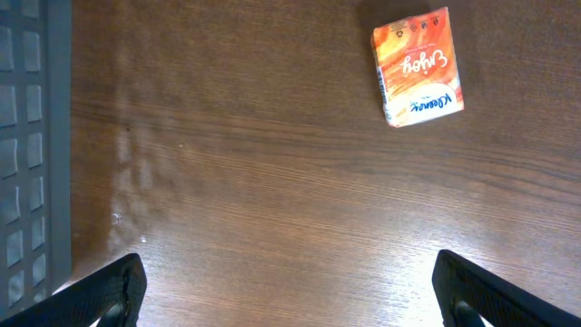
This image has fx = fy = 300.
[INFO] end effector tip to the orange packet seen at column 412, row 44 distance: 19cm
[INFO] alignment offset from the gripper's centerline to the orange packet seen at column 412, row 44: 9cm to the right, then 6cm up
